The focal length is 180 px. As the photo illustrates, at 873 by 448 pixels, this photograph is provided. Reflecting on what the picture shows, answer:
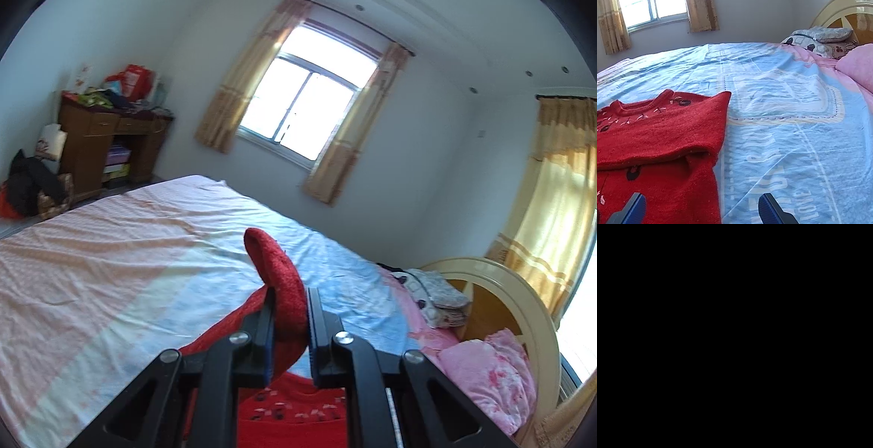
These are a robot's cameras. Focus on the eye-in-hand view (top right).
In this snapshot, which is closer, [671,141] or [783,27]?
[671,141]

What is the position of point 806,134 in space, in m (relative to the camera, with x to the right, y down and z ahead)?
(0.111, 0.029, 0.253)

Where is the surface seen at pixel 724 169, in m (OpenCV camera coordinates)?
(-0.011, 0.066, 0.193)

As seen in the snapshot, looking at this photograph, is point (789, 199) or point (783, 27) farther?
point (783, 27)

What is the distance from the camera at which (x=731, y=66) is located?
2.005 ft

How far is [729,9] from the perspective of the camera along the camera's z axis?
1882mm

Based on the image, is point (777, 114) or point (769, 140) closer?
point (769, 140)

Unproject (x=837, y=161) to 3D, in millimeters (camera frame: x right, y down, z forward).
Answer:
(139, 56, 198)

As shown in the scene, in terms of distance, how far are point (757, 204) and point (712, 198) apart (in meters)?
0.045

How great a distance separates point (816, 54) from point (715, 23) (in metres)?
1.399

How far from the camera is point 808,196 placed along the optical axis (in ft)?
0.514

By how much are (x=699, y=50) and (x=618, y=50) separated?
4.955ft

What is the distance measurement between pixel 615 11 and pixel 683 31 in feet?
3.178

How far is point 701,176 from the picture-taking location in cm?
16.5

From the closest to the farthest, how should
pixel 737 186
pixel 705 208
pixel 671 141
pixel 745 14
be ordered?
pixel 705 208
pixel 737 186
pixel 671 141
pixel 745 14

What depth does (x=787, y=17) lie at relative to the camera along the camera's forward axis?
1959 millimetres

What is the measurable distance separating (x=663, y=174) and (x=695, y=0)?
2.128 meters

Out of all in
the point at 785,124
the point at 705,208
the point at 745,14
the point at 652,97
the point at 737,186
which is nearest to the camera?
the point at 705,208

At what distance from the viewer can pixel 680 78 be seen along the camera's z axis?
0.510 metres

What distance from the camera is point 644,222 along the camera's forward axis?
12.1 cm

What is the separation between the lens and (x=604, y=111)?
0.345m

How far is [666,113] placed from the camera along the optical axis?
0.294m

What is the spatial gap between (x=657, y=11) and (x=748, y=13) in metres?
1.130
